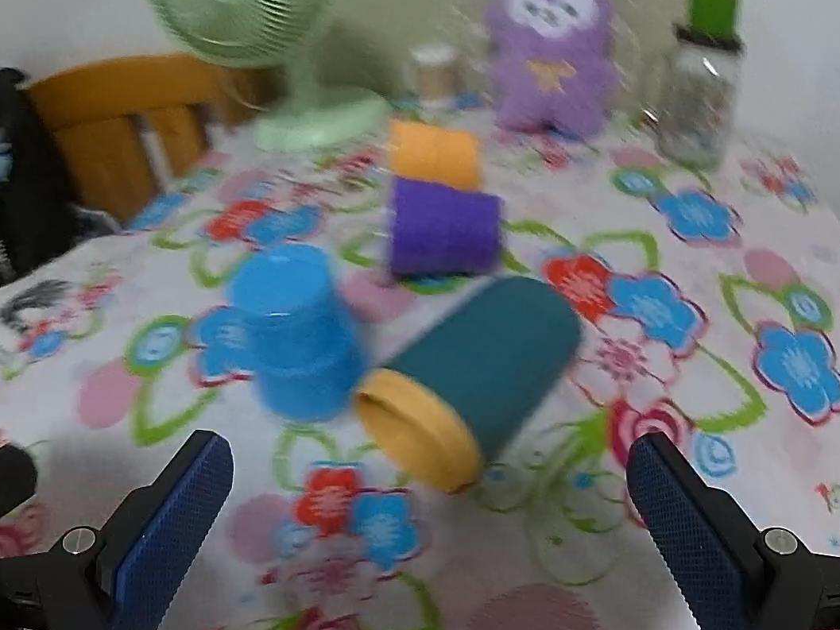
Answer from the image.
1. With y growing downward, would a filter keeping objects whose y is greater than the y of the blue cup @ (298, 339) keep the orange cup @ (437, 152)?
no
2. If the arm on the image's left takes whichever of the two is further left, which does it take, the blue cup @ (298, 339) or the purple cup @ (445, 228)?
the blue cup
3. From the viewpoint of someone standing in front of the camera but facing toward the lens, on which side, left or right, does the blue cup @ (298, 339) sit relative to the purple cup @ (445, 228)?
right
